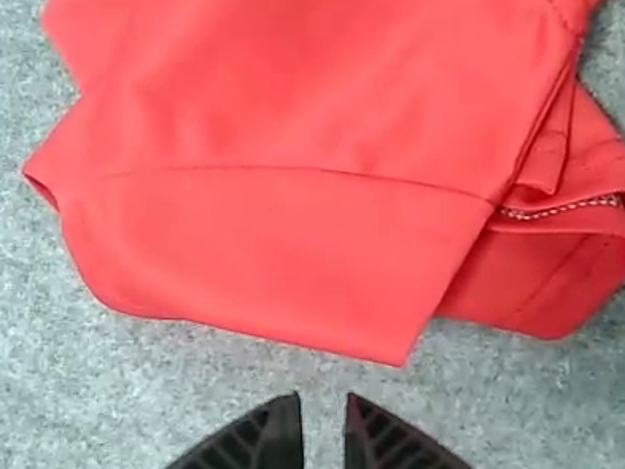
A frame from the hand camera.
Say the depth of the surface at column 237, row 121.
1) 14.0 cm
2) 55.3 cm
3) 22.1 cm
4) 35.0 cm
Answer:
3)
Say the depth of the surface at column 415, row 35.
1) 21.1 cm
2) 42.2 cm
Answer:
1)
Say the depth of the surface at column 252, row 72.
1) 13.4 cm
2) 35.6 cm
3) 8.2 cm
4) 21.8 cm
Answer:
4)
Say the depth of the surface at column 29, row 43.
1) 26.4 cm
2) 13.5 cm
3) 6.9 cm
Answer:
1)
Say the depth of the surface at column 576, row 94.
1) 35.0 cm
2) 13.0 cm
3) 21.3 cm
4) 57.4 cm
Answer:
3)
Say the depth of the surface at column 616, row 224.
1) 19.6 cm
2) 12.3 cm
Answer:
1)
